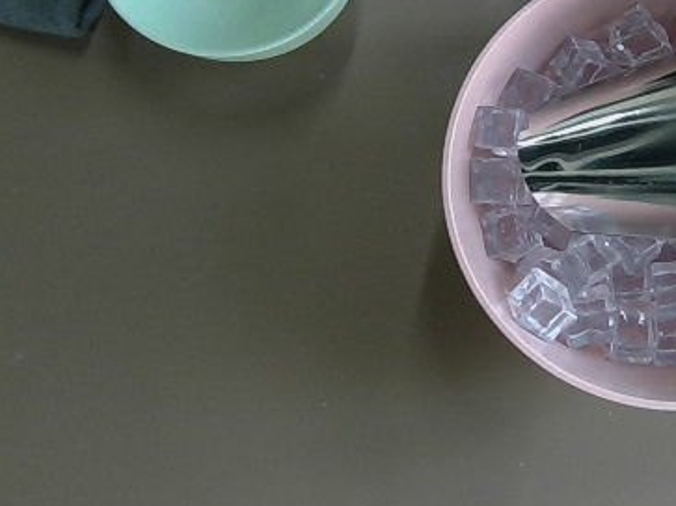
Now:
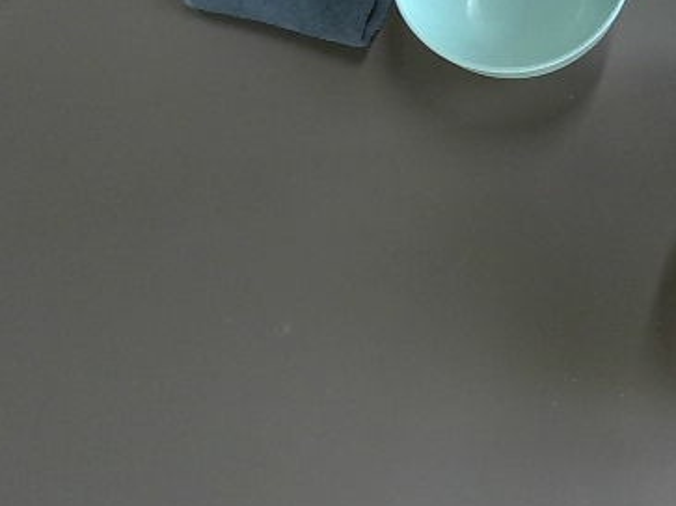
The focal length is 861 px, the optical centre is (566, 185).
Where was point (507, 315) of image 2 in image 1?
[266, 316]
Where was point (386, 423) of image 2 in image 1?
[140, 446]
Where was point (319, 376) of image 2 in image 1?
[59, 405]
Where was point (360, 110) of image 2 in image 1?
[84, 107]
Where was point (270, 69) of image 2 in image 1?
out of view
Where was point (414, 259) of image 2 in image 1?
[158, 266]
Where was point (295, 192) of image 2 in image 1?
[15, 204]
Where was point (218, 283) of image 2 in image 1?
out of view
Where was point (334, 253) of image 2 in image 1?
[66, 268]
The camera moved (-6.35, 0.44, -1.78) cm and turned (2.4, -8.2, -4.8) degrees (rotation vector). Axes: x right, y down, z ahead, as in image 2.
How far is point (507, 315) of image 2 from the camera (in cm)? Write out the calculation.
In image 1: (266, 316)
Lens distortion: small
Without the rotation = (266, 316) rotated by (-2.4, 8.2, 4.8) degrees = (386, 328)
Shift in x = 386 − 507 = -121 px
Pixels from centre = 386 − 566 = -180 px
Depth = (focal length × move right − pixels from centre × move ahead) / shift = (861 × (-6.35) − (-180) × (-1.78)) / (-121) = (-5467.35 − 320.4) / (-121) = -5787.75 / (-121) = 47.8 cm
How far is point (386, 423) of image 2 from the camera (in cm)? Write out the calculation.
In image 1: (140, 446)
Lens distortion: small
Without the rotation = (140, 446) rotated by (-2.4, 8.2, 4.8) degrees = (260, 439)
Shift in x = 260 − 386 = -126 px
Pixels from centre = 260 − 566 = -306 px
Depth = (focal length × move right − pixels from centre × move ahead) / shift = (861 × (-6.35) − (-306) × (-1.78)) / (-126) = (-5467.35 − 544.68) / (-126) = -6012.03 / (-126) = 47.7 cm
